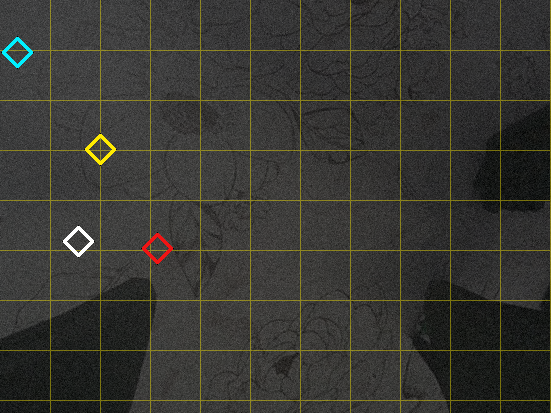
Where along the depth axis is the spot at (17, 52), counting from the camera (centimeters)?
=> 14.5
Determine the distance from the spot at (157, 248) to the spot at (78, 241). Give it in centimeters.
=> 3.1
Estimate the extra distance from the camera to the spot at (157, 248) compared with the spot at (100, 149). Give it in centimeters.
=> 2.6
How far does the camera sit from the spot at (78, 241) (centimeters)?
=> 17.6
